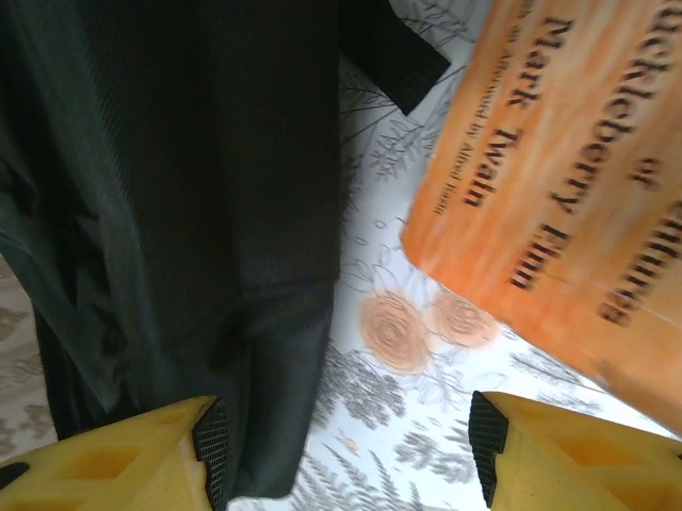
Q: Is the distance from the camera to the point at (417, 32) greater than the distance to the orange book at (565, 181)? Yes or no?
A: Yes.
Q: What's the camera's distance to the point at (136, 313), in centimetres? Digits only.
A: 12.4
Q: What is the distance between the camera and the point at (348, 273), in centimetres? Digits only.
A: 21.1
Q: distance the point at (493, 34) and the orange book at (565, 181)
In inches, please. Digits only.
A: 1.8
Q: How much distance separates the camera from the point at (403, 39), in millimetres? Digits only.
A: 157
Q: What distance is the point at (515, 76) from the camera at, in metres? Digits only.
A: 0.114
